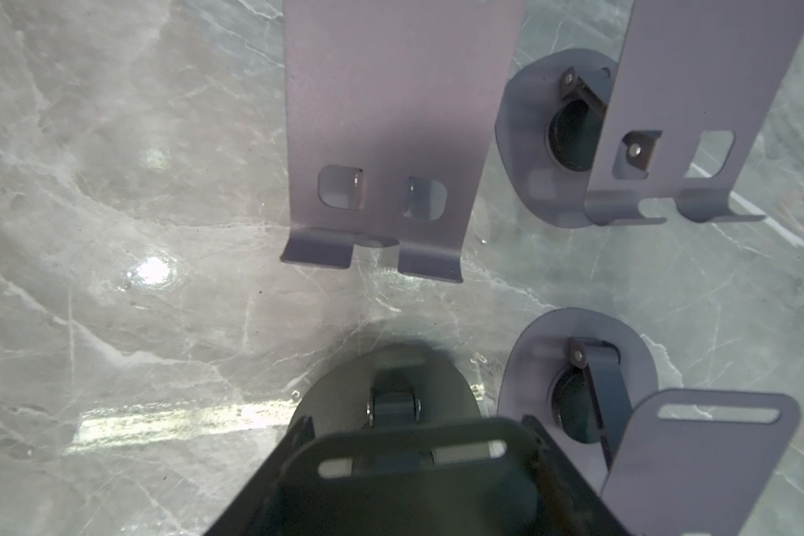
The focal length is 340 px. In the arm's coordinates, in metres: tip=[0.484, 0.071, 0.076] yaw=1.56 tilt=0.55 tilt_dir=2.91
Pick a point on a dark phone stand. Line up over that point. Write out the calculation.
Dark phone stand: at (390, 381)
Going straight down, the gripper lands at: (402, 372)
Error right in the picture: about -0.005 m
Error up in the picture: about -0.004 m
Picture right, in the arm's axes = (cos(yaw), sin(yaw)) = (cos(1.56), sin(1.56)) = (0.011, 1.000)
Picture up, in the arm's axes = (-sin(yaw), cos(yaw)) = (-1.000, 0.011)
Move = error right * picture right + error up * picture up = -0.005 * (0.011, 1.000) + (-0.004) * (-1.000, 0.011) = (0.004, -0.005) m
New position = tip + move = (0.484, 0.071) + (0.004, -0.005) = (0.488, 0.066) m
Length of the move = sqrt(0.004^2 + (-0.005)^2) = 0.006 m
Lined up already (within 0.02 m)? 0.006 < 0.02, so yes
